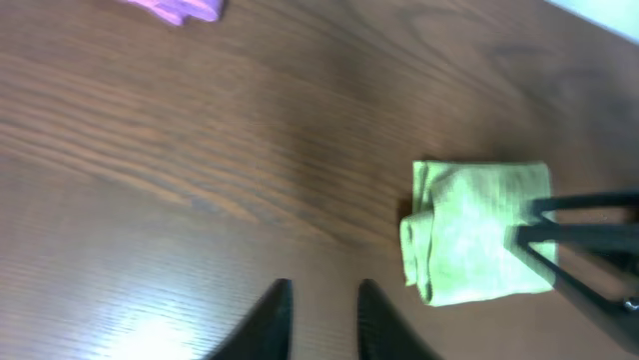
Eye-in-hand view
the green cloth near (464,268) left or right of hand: Right
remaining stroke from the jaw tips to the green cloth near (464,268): 6.2in
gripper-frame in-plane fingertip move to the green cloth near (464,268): 5.1in right, 5.0in down
